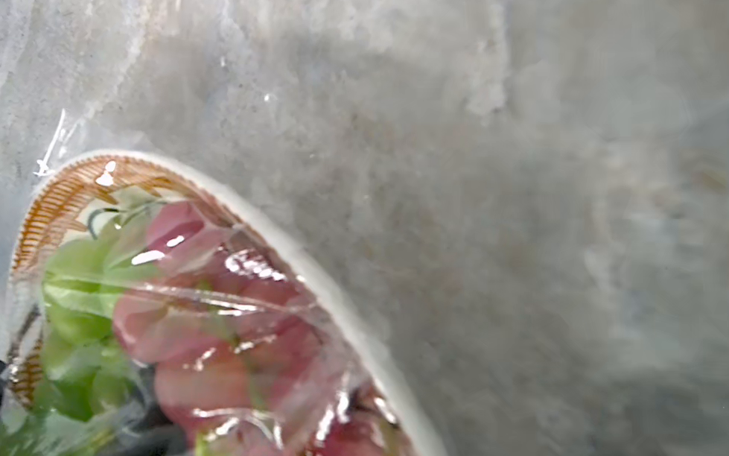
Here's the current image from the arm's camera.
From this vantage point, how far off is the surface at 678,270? Looks like 9.7 centimeters.
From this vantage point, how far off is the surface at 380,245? Looks like 13.1 centimeters.
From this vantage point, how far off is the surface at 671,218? Looks like 9.6 centimeters.
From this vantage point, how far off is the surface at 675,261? Looks like 9.7 centimeters.
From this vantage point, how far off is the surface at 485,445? Looks like 12.4 centimeters.
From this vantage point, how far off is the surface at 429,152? Looks like 11.9 centimeters.
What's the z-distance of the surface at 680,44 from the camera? The surface at 680,44 sits about 9.1 centimeters away.
